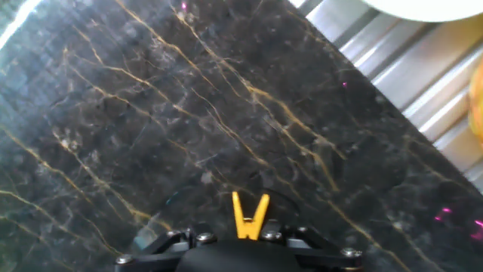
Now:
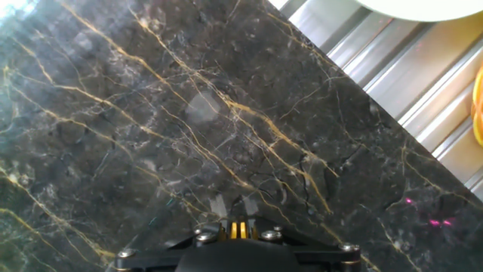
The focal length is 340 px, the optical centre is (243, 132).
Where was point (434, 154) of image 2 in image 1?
[434, 144]
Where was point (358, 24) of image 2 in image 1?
[368, 23]
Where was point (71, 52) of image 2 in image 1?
[119, 39]
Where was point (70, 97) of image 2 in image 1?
[116, 76]
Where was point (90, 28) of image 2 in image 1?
[135, 19]
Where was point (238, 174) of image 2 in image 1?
[255, 152]
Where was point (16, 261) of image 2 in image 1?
[63, 214]
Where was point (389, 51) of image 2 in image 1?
[395, 48]
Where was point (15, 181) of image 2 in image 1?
[66, 146]
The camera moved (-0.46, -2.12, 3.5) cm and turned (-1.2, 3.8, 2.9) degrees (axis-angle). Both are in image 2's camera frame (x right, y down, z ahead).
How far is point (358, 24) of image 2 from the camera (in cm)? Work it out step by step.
In image 1: (368, 23)
Lens distortion: small
Corrected for the turn = (368, 23) rotated by (1.2, -3.8, -2.9) degrees = (338, 12)
Shift in x = 338 - 358 = -20 px
Pixels from centre = 338 - 243 = 95 px
Depth = (focal length × move right - pixels from centre × move ahead) / shift = (340 × (-0.46) - 95 × 3.5) / (-20) = (-156.4 - 332.5) / (-20) = -488.9 / (-20) = 24.4 cm
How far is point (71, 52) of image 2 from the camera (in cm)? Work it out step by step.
In image 1: (119, 39)
Lens distortion: small
Corrected for the turn = (119, 39) rotated by (1.2, -3.8, -2.9) degrees = (87, 36)
Shift in x = 87 - 71 = 16 px
Pixels from centre = 87 - 243 = -156 px
Depth = (focal length × move right - pixels from centre × move ahead) / shift = (340 × (-0.46) - (-156) × 3.5) / 16 = (-156.4 - (-546)) / 16 = 389.6 / 16 = 24.4 cm
